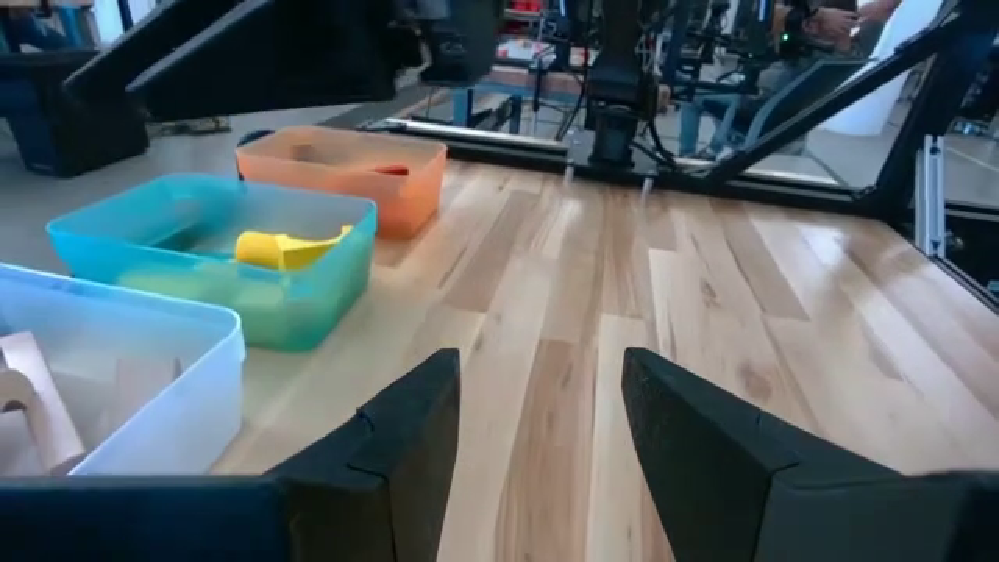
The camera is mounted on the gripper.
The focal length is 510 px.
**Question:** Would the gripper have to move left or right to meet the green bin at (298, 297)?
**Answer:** Left.

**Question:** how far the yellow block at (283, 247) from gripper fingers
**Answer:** ~305 mm.

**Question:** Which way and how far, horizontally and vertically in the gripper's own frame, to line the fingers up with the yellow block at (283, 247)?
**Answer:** 168 mm left, 42 mm down.

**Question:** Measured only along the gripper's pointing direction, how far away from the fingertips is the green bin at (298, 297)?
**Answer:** ~190 mm.

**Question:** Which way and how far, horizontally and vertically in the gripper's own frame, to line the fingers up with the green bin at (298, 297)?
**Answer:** 135 mm left, 56 mm down.

